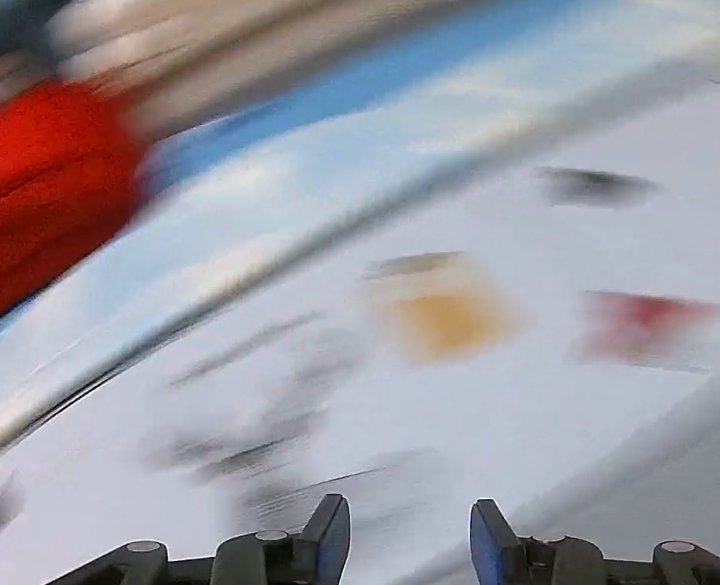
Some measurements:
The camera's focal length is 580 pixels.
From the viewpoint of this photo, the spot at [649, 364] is 29.4 cm away.
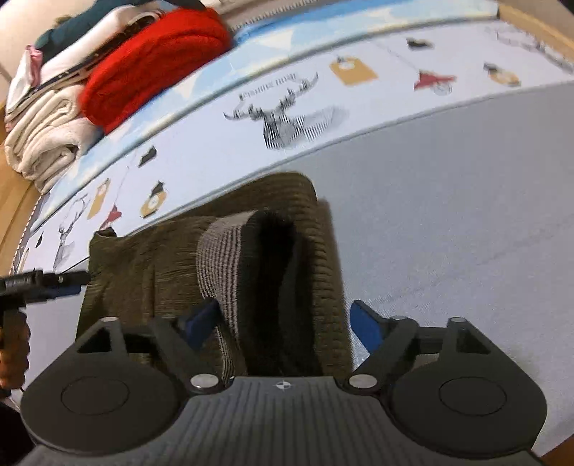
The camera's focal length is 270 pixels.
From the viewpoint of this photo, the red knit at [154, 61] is 62.6 cm away.
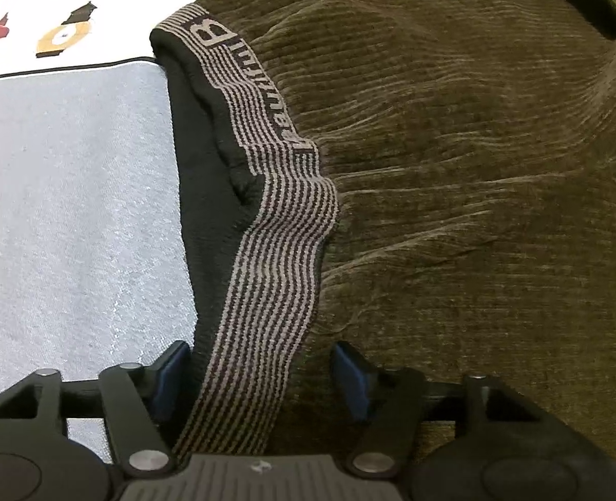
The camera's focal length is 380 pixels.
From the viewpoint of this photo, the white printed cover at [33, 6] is 26.9 cm away.
